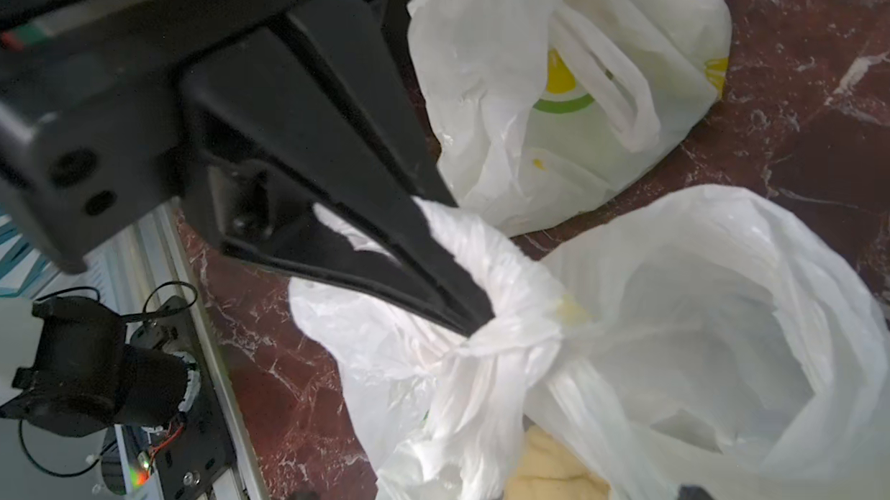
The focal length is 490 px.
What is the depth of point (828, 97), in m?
0.353
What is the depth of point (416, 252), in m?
0.109
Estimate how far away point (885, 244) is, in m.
0.306
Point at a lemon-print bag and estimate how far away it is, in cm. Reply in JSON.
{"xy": [570, 19], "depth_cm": 29.0}
